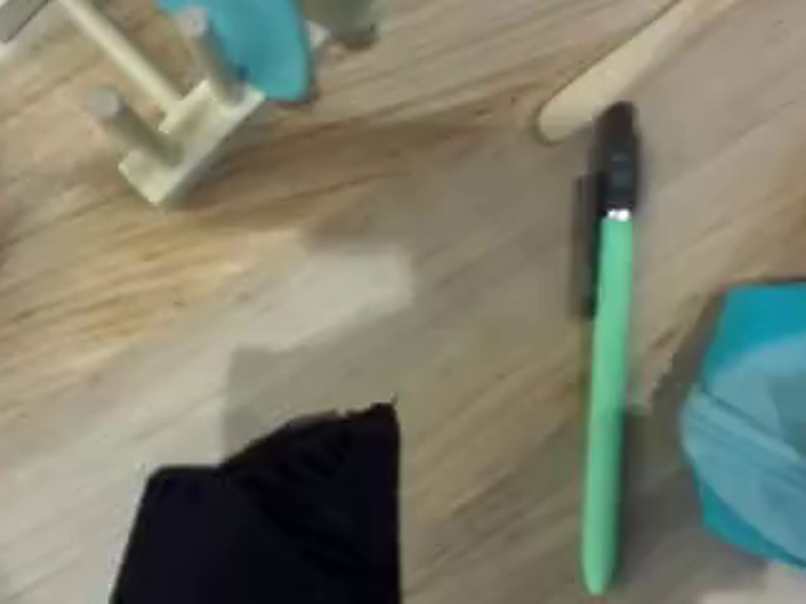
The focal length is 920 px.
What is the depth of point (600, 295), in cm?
27.0
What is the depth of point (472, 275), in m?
0.277
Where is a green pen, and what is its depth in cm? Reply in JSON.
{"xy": [615, 154], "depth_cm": 26.8}
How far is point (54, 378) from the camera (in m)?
0.275
